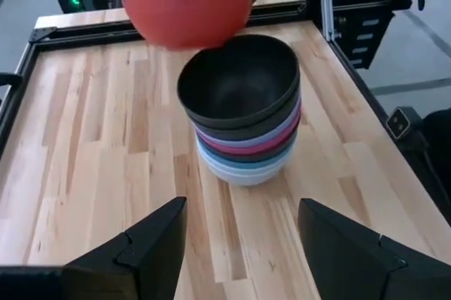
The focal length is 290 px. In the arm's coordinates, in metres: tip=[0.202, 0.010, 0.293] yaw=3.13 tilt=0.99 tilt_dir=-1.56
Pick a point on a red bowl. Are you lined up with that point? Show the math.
Red bowl: at (186, 20)
Where the gripper would land if lowered vertically: below the picture
Error right in the picture ≈ -0.048 m
Error up in the picture ≈ 0.241 m
Picture right, in the arm's axes = (cos(yaw), sin(yaw)) = (cos(3.13), sin(3.13)) = (-1.000, 0.012)
Picture up, in the arm's axes = (-sin(yaw), cos(yaw)) = (-0.012, -1.000)
Move = error right × picture right + error up × picture up = -0.048 × (-1.000, 0.012) + 0.241 × (-0.012, -1.000) = (0.045, -0.242) m
Goal = tip + move = (0.202, 0.010) + (0.045, -0.242) = (0.247, -0.232) m
Length of the move = √(0.045² + (-0.242)²) = 0.246 m
Lined up (within 0.02 m)? 0.246 ≥ 0.02, so no
